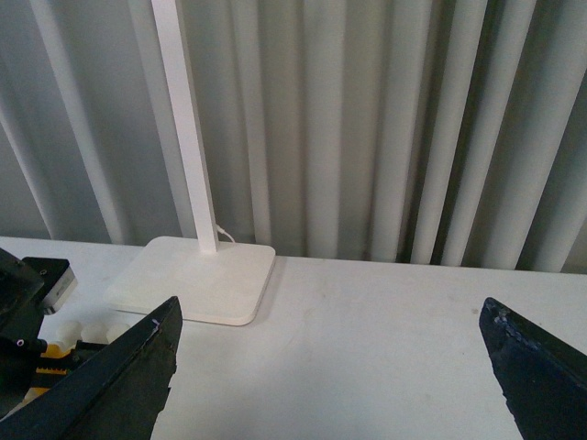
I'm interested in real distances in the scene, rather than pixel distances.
A straight line from the spot at pixel (160, 82) to the spot at pixel (127, 133) would be 123 mm long.
Of the spot at pixel (198, 18) and the spot at pixel (127, 133), the one in front from the camera's view is the spot at pixel (198, 18).
From the camera's viewpoint, the closer of the spot at pixel (312, 333) and the spot at pixel (307, 203) is the spot at pixel (312, 333).
As far as I can tell, the spot at pixel (74, 53) is 524 mm from the camera.
In this image, the depth of the spot at pixel (89, 32) is roughly 518 mm.
